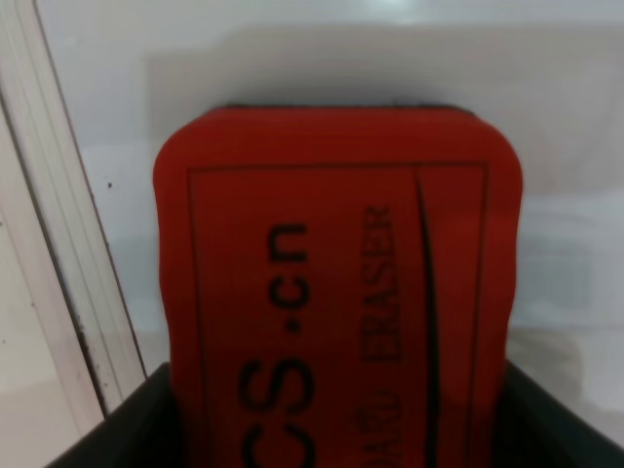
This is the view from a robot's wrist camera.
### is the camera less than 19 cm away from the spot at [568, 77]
yep

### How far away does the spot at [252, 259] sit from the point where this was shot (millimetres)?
About 85 mm.

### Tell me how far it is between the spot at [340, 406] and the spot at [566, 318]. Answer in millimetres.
My estimate is 47 mm.

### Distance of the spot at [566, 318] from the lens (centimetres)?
Somewhere near 10.9 cm.

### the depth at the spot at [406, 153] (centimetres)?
8.2 cm, roughly.

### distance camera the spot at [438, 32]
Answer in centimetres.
Looks like 9.1 cm.

